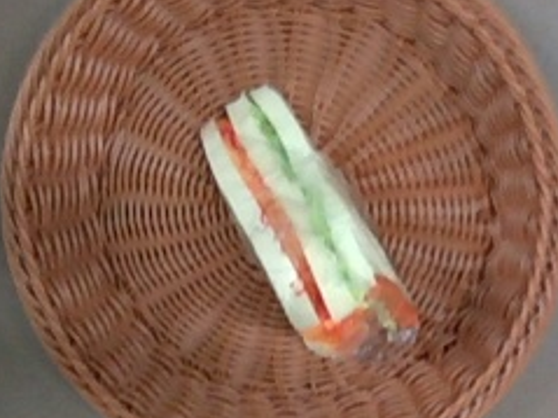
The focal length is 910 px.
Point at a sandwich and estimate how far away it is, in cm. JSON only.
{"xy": [307, 220], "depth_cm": 42.2}
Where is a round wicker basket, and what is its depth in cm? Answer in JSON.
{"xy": [134, 71], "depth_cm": 48.1}
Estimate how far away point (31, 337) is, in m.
0.538
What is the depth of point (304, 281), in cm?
41.0
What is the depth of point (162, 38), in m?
0.475
